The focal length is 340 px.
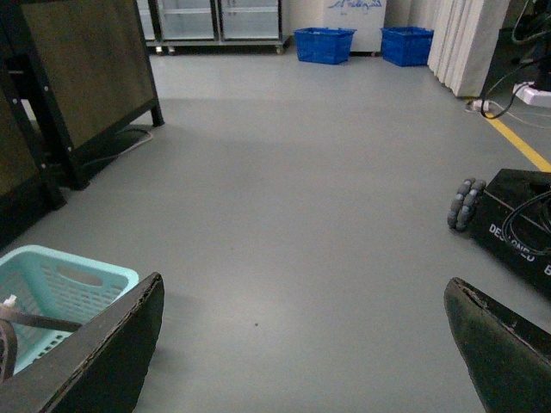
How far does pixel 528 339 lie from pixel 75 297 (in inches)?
30.27

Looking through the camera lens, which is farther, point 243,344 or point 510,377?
point 243,344

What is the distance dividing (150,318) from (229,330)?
2.236 feet

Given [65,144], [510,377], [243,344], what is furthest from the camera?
[65,144]

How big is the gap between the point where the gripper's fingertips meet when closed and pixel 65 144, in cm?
132.8

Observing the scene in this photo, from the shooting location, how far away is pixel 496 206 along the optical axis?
2.810 feet

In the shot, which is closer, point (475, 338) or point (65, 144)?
point (475, 338)

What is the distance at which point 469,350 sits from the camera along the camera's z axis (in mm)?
88

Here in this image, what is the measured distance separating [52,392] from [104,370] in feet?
0.04

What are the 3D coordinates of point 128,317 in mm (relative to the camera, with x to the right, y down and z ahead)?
(-34, 25, 78)

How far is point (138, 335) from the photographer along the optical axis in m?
0.08

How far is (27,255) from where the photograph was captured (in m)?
0.64

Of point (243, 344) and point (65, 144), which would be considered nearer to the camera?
point (243, 344)

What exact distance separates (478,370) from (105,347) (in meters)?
0.09

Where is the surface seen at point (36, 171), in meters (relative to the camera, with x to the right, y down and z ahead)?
(-0.760, -0.124, 1.078)

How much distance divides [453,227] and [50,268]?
1009mm

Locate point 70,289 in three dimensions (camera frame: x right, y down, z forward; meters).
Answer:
(-0.405, 0.156, 0.670)

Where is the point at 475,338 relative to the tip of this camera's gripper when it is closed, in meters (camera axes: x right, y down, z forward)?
(0.042, 0.010, -0.015)

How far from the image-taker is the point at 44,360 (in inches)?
2.56

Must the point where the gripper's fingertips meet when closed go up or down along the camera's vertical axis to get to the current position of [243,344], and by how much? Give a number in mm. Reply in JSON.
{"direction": "down", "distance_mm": 252}

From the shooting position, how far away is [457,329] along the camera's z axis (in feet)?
0.30

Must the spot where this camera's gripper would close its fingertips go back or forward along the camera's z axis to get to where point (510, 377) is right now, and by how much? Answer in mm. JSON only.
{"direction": "back", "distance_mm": 25}

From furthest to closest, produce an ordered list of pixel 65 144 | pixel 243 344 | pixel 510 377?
pixel 65 144 > pixel 243 344 > pixel 510 377

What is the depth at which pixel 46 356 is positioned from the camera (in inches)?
2.62

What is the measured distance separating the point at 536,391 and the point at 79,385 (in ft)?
0.29

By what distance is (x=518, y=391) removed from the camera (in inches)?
2.88

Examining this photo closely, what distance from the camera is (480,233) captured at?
91.0 cm
